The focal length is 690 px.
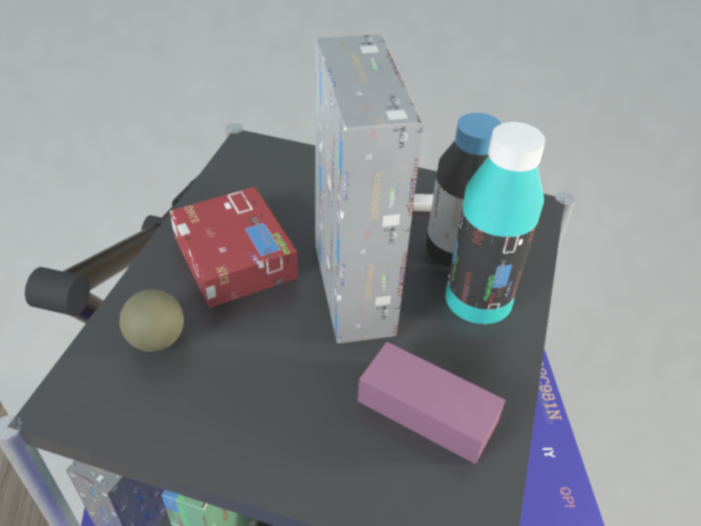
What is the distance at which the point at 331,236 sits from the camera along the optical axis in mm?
432

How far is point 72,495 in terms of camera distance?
6.398ft

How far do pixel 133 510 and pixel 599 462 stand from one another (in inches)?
62.48

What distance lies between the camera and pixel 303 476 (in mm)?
395

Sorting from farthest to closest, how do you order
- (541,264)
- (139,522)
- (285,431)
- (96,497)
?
1. (139,522)
2. (96,497)
3. (541,264)
4. (285,431)

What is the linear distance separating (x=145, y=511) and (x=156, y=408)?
0.597m

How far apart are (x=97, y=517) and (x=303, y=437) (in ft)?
2.125

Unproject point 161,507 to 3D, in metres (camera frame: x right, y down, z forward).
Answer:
(-0.269, 0.348, 0.980)

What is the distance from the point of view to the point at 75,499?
1.942 meters

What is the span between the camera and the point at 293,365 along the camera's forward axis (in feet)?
1.474

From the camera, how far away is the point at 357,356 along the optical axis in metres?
0.456

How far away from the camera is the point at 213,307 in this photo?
0.482 metres

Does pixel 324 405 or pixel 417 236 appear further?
pixel 417 236

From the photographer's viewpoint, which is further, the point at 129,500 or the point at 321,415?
the point at 129,500

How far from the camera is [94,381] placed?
43.5cm

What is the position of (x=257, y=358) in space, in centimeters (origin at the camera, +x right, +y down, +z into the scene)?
(-6.1, 6.3, 45.2)

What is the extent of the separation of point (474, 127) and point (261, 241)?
166 mm
